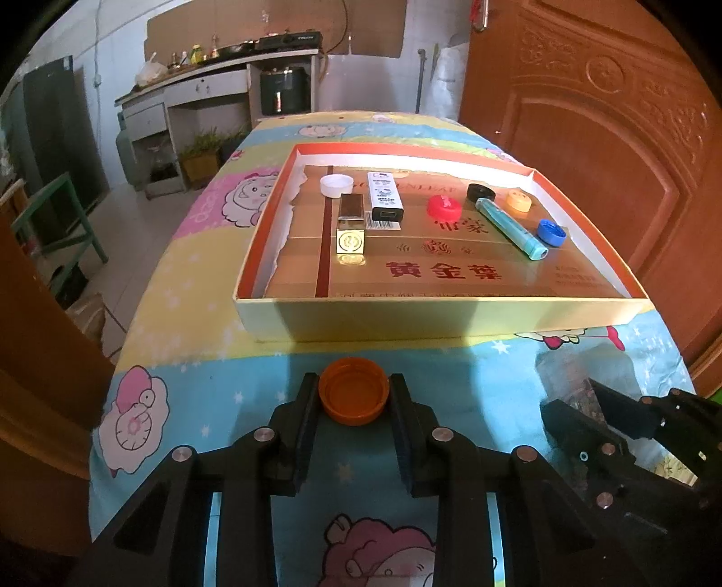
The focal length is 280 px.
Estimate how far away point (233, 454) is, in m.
0.067
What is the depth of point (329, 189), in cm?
23.2
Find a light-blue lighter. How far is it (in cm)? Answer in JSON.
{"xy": [509, 222], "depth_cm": 20.3}
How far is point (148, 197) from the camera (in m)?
1.374
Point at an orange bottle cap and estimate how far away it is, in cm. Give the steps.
Pixel: (354, 396)
Edge pixels: (354, 356), (354, 426)
Size in pixels = 426 − 356 = 70 px
Actual size ≈ 3.1 cm
Depth = focal length × actual size ÷ size in pixels = 280 × 3.1 ÷ 70 = 12.4 cm
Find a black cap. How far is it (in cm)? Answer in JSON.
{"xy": [481, 193], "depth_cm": 24.0}
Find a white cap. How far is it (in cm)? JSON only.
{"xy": [335, 185], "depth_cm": 23.2}
